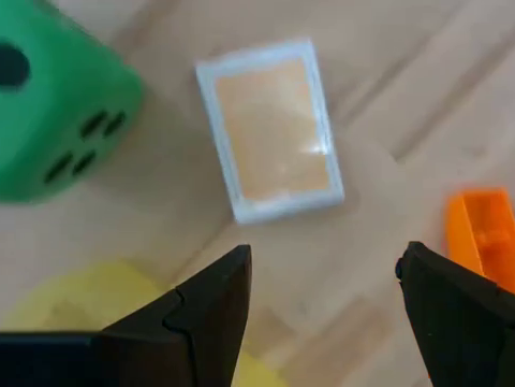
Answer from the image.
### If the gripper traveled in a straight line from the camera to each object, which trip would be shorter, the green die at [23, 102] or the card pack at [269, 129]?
the green die

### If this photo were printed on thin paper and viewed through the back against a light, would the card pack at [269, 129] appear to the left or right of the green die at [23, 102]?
left

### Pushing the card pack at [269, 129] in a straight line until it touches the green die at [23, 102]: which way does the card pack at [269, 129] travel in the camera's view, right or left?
left

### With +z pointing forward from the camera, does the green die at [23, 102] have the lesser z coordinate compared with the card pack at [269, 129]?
yes

